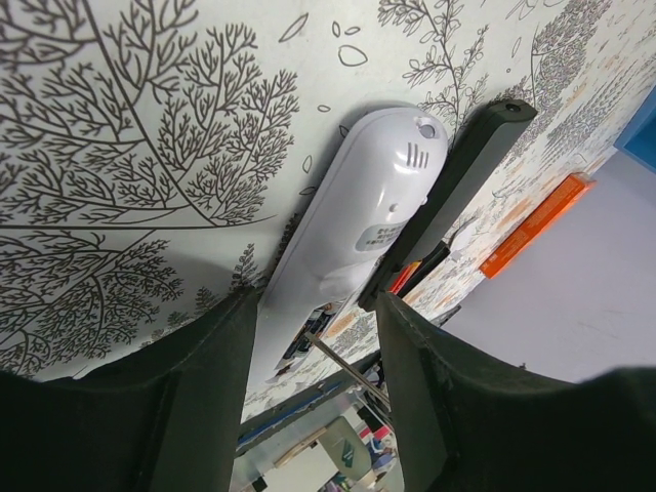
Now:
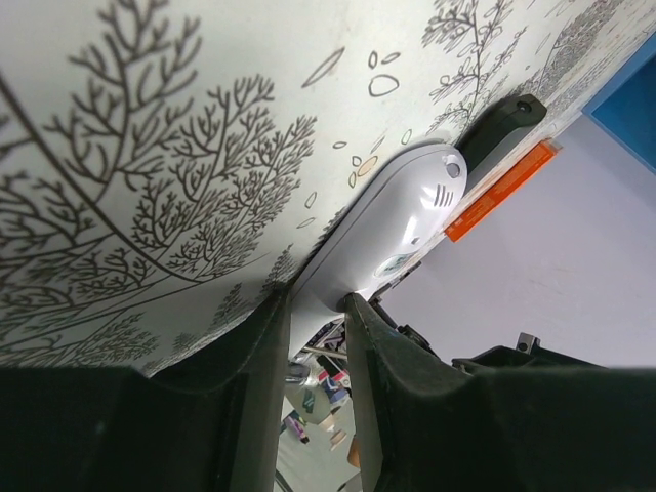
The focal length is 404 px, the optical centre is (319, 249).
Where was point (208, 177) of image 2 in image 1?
[213, 108]
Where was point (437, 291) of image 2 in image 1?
[479, 337]
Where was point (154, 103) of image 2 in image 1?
[170, 30]
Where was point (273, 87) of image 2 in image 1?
[255, 36]
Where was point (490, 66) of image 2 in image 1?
[461, 59]
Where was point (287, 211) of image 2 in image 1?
[286, 170]
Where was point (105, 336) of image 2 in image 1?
[138, 255]
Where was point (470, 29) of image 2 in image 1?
[425, 16]
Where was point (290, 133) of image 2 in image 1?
[276, 84]
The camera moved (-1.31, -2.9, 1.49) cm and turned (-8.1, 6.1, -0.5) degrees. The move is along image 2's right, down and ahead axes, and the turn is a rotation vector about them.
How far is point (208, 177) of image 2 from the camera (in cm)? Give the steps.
In image 1: (213, 108)
Lens distortion: small
Without the rotation = (213, 108) rotated by (8.1, -6.1, 0.5) degrees = (159, 32)
Disparity in y = 32 - 177 = -145 px
Pixels from centre = 32 - 249 = -217 px
Depth = (focal length * move down - pixels from centre * move ahead) / disparity = (404 * (-2.9) - (-217) * 1.49) / (-145) = (-1171.6 - (-323.33)) / (-145) = -848.27 / (-145) = 5.9 cm
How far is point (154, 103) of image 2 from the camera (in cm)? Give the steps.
In image 1: (170, 30)
Lens distortion: small
Without the rotation = (170, 30) rotated by (8.1, -6.1, 0.5) degrees = (104, -66)
Disparity in y = -66 - 103 = -169 px
Pixels from centre = -66 - 249 = -315 px
Depth = (focal length * move down - pixels from centre * move ahead) / disparity = (404 * (-2.9) - (-315) * 1.49) / (-169) = (-1171.6 - (-469.35)) / (-169) = -702.25 / (-169) = 4.2 cm
